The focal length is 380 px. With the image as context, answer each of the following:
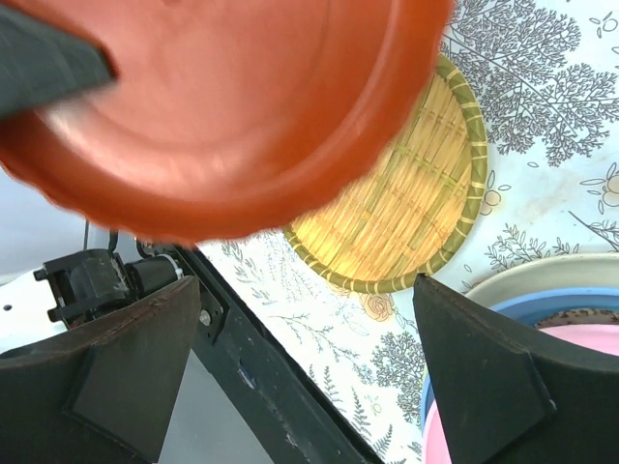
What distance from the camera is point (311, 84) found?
0.426 feet

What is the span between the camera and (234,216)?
14.5cm

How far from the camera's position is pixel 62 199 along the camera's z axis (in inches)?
5.63

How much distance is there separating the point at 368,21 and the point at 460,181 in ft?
0.430

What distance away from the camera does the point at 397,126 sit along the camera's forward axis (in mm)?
121

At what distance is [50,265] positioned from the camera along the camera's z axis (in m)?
0.381

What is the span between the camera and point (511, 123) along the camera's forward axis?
0.711ft

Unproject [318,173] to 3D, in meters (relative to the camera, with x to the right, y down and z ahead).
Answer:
(0.003, -0.023, 0.138)

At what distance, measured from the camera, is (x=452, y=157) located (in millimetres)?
226

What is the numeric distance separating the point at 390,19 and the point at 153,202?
10.7 centimetres

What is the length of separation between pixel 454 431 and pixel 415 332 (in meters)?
0.176

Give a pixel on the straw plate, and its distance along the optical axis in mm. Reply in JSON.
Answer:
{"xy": [396, 221], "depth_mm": 262}

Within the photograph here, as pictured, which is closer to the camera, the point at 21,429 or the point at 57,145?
the point at 21,429

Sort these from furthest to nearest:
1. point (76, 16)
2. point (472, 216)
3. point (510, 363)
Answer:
point (472, 216) > point (76, 16) > point (510, 363)

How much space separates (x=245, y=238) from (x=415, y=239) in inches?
5.71

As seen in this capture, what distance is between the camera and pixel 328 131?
0.440 ft

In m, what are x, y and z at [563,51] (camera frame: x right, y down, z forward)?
(0.132, -0.096, 0.196)

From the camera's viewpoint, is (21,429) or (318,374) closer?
(21,429)
